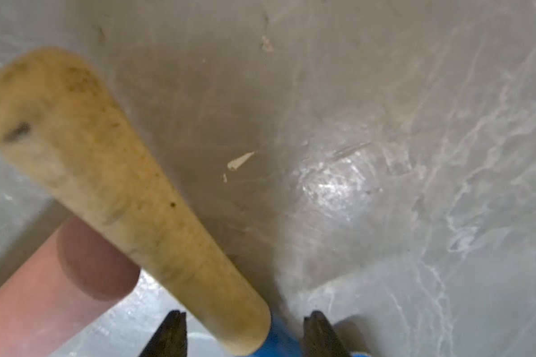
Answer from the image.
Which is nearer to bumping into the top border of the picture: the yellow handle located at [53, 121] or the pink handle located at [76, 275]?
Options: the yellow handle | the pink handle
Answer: the yellow handle
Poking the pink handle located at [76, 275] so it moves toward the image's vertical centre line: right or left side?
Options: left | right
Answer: left
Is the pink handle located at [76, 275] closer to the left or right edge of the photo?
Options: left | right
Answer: left
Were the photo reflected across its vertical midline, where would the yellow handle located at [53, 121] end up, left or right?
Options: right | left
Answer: right
